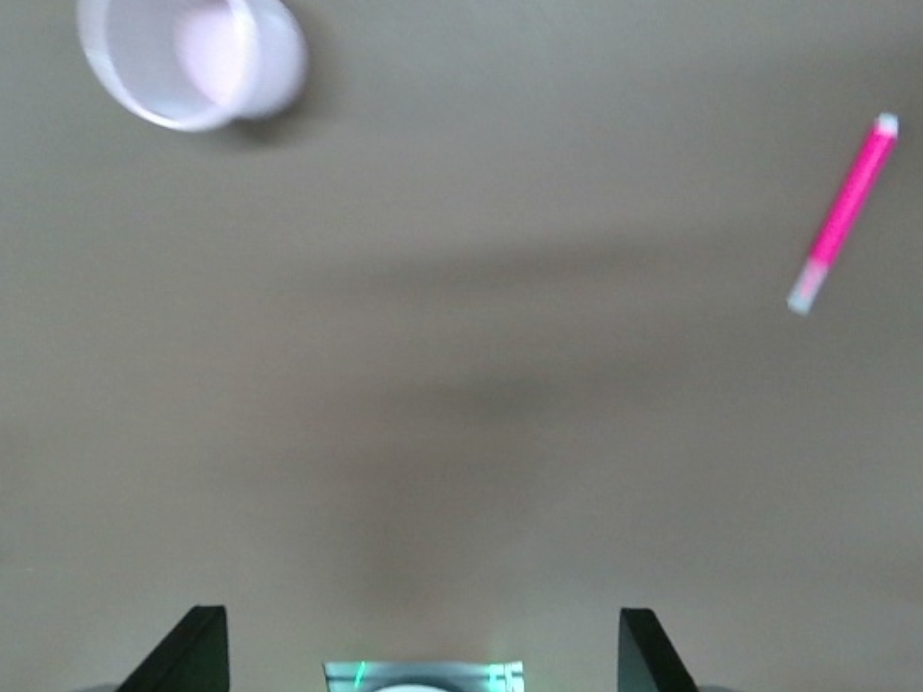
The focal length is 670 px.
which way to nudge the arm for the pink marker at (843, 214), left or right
Right.
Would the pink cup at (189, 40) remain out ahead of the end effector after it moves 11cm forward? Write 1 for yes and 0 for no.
1
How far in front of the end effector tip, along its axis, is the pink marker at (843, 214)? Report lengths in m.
Estimated 0.293m.
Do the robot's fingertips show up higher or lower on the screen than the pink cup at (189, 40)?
In the photo, the robot's fingertips appear lower than the pink cup at (189, 40).
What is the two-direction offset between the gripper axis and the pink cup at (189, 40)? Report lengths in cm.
You'd move 16.7cm left and 25.0cm up.
